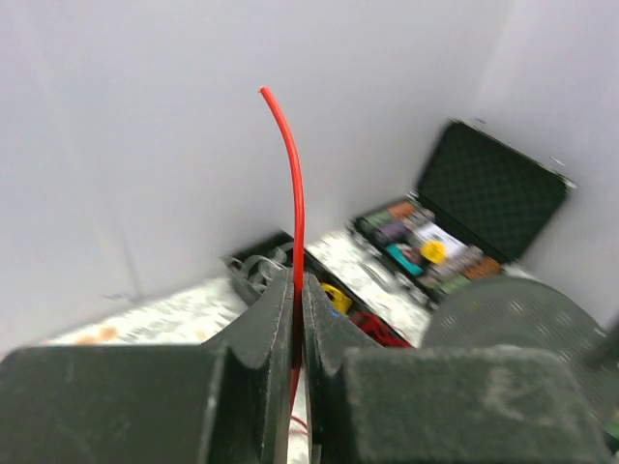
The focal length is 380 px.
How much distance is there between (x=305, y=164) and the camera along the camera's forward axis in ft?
2.360

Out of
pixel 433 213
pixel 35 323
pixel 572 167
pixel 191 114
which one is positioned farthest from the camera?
pixel 433 213

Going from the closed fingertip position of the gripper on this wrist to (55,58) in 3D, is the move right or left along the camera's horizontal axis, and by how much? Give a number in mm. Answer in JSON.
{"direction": "left", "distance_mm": 274}

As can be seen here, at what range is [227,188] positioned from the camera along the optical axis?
0.657 metres

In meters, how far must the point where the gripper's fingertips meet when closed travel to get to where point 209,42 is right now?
0.455

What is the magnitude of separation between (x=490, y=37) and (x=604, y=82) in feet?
0.752

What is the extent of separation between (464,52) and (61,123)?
73.1 cm

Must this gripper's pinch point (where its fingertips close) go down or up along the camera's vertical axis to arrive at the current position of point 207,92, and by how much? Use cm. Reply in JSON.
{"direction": "up", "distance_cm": 22.1}

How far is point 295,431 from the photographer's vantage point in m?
0.557

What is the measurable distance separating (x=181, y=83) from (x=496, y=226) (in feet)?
2.253

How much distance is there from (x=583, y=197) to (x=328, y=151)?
1.672ft

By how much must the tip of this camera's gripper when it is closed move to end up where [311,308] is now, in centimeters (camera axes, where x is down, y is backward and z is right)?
(0.2, 4.8, 0.4)

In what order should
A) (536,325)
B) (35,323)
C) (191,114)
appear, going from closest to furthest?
(536,325) → (191,114) → (35,323)

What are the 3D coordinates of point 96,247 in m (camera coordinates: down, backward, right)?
(0.020, -0.593, -0.324)

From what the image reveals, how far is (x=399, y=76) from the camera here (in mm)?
709

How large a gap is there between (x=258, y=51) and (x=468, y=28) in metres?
0.450

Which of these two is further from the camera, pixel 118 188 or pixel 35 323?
pixel 35 323

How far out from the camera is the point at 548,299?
44.1cm

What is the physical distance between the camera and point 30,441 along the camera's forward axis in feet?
0.094

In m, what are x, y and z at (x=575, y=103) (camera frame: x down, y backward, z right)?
(-0.246, -0.700, 0.512)

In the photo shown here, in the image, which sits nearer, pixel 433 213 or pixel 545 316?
pixel 545 316

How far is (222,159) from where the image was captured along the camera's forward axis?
617mm

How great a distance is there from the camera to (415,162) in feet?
2.979

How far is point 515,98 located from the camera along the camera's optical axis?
0.788 metres

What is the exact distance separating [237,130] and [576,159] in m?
0.647

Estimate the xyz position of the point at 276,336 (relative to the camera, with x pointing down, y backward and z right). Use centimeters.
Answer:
(2.3, -8.5, -0.6)

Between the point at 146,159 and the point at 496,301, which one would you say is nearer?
the point at 496,301
